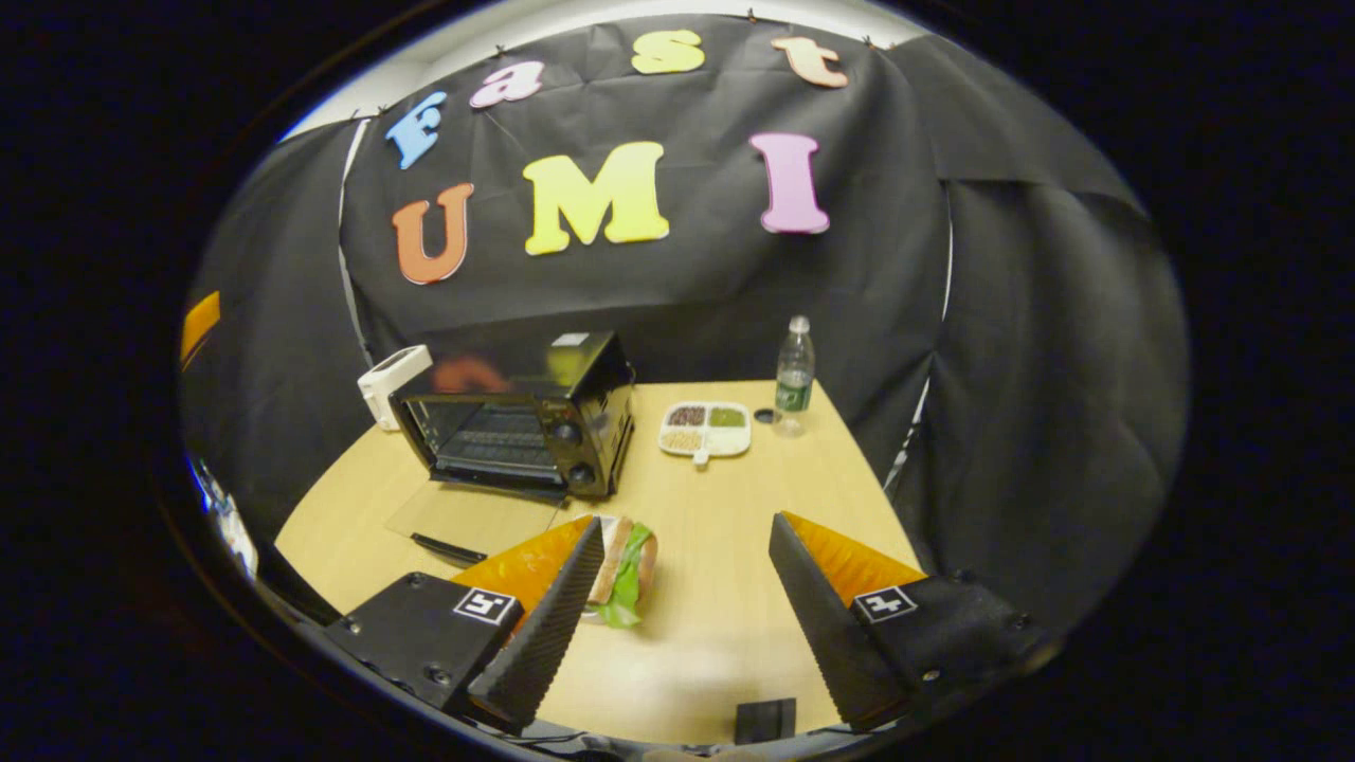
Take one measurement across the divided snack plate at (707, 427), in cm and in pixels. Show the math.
Real size ~ 15.3 cm
Edge pixels: (660, 433), (751, 433)
Apparent size = 751 - 660 = 91 px
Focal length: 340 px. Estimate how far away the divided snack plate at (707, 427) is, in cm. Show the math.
Distance = focal length * real size / apparent size = 340 * 15.3 / 91 = 57.2 cm
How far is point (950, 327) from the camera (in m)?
0.665
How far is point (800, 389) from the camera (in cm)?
51.4
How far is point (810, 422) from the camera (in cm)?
58.4
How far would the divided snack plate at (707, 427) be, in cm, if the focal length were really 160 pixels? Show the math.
Distance = focal length * real size / apparent size = 160 * 15.3 / 91 = 26.9 cm
